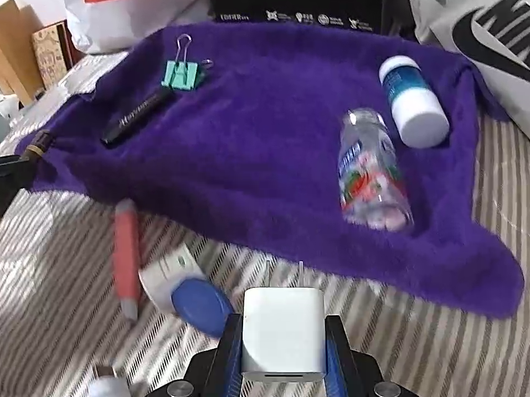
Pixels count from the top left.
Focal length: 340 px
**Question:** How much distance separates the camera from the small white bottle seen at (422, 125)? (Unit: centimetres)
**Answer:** 20.4 cm.

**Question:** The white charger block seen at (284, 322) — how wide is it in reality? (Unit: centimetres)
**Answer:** 2.6 cm.

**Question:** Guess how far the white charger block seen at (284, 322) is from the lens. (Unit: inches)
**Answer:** 4.1 in.

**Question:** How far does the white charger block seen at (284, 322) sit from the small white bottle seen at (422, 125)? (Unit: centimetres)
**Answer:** 16.9 cm.

